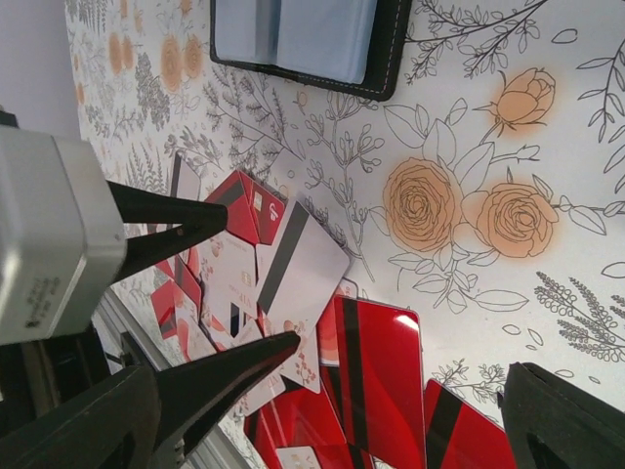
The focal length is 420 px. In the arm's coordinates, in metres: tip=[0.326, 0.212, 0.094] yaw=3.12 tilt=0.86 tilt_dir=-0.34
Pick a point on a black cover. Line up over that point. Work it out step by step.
Black cover: pixel (377, 87)
Where the gripper would land: (514, 298)
Gap right in the picture ≈ -0.060 m
Gap up in the picture ≈ 0.078 m
Picture right, in the arm's axes = (cos(yaw), sin(yaw)) = (cos(3.12), sin(3.12)) = (-1.000, 0.022)
Picture up, in the arm's axes = (-sin(yaw), cos(yaw)) = (-0.022, -1.000)
Move = gap right × picture right + gap up × picture up = -0.060 × (-1.000, 0.022) + 0.078 × (-0.022, -1.000) = (0.058, -0.079) m
Goal = tip + move = (0.326, 0.212) + (0.058, -0.079) = (0.384, 0.133) m
Length of the move = √(0.058² + (-0.079)²) = 0.098 m
Lined up before moving (within 0.02 m)? 0.098 ≥ 0.02, so no
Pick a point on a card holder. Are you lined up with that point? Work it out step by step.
Card holder: pixel (343, 46)
Where the gripper would land: (514, 298)
Gap right in the picture ≈ -0.074 m
Gap up in the picture ≈ 0.096 m
Picture right, in the arm's axes = (cos(yaw), sin(yaw)) = (cos(3.12), sin(3.12)) = (-1.000, 0.022)
Picture up, in the arm's axes = (-sin(yaw), cos(yaw)) = (-0.022, -1.000)
Move = gap right × picture right + gap up × picture up = -0.074 × (-1.000, 0.022) + 0.096 × (-0.022, -1.000) = (0.072, -0.098) m
Goal = tip + move = (0.326, 0.212) + (0.072, -0.098) = (0.398, 0.114) m
Length of the move = √(0.072² + (-0.098)²) = 0.122 m
Lined up (within 0.02 m)? 0.122 ≥ 0.02, so no
